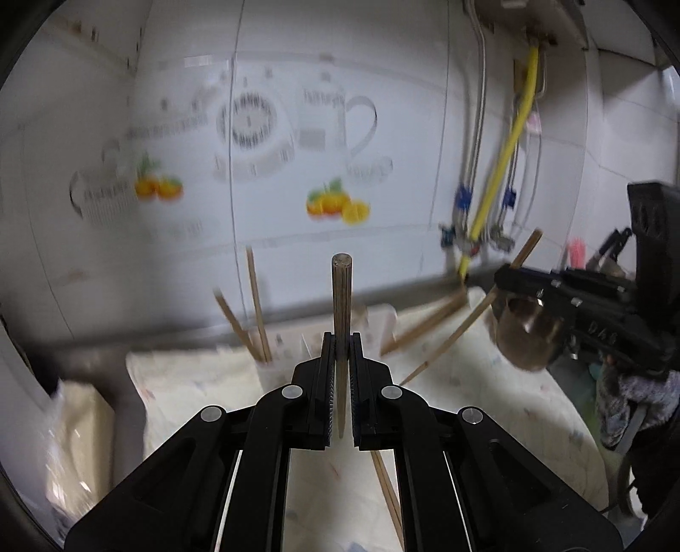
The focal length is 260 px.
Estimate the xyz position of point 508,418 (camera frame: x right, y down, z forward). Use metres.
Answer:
(0.284, 0.245, 0.331)

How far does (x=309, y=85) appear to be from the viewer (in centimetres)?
26.2

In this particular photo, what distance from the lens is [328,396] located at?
80 millimetres

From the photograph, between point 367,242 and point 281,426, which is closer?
point 281,426

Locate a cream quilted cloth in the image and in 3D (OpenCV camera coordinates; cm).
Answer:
[489,404], at (25.6, 22.6, 36.4)

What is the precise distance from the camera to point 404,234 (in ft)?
1.439

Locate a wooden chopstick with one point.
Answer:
(342,297)

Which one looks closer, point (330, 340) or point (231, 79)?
point (330, 340)

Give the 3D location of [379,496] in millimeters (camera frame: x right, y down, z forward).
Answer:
(46, 281, 241)

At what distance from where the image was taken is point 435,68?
30.6 centimetres

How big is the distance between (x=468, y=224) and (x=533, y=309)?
0.864 ft

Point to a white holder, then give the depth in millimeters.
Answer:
(272, 374), 270 millimeters

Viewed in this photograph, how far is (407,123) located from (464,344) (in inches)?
17.39

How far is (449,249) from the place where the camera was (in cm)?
51.2

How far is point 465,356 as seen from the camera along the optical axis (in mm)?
472

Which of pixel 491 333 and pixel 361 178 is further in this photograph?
pixel 491 333

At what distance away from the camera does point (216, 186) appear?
0.914 ft

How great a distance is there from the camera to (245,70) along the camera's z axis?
0.724 feet

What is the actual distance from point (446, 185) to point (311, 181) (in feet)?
0.828

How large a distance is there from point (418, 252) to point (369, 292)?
120 mm
